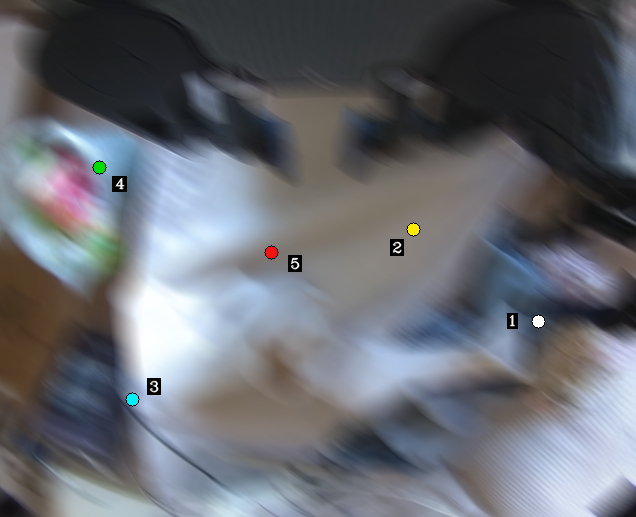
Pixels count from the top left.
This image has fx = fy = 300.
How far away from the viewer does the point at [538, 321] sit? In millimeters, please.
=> 365 mm
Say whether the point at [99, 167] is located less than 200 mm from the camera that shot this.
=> no
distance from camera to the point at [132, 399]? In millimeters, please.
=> 411 mm
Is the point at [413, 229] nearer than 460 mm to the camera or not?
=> yes
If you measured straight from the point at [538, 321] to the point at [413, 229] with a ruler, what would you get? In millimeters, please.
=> 306 mm
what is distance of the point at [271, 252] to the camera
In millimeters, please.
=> 263 mm
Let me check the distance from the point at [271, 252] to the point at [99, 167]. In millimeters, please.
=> 309 mm
